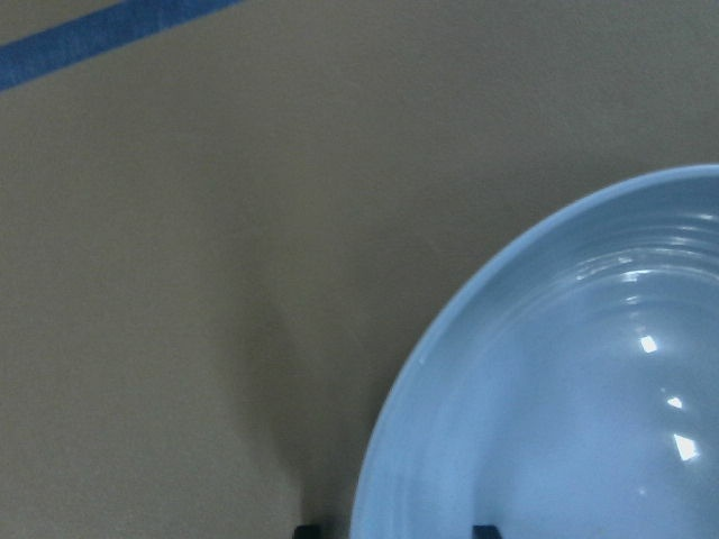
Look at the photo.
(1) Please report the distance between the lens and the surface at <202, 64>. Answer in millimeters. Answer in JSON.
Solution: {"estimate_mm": 141}
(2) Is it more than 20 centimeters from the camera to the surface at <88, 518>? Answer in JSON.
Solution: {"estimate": false}
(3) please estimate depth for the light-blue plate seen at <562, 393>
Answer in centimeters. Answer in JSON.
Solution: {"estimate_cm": 16.0}
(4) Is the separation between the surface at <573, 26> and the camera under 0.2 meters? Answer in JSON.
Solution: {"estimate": true}
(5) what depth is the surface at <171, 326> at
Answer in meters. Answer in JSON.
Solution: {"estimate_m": 0.147}
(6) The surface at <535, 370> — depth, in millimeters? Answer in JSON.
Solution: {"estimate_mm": 160}
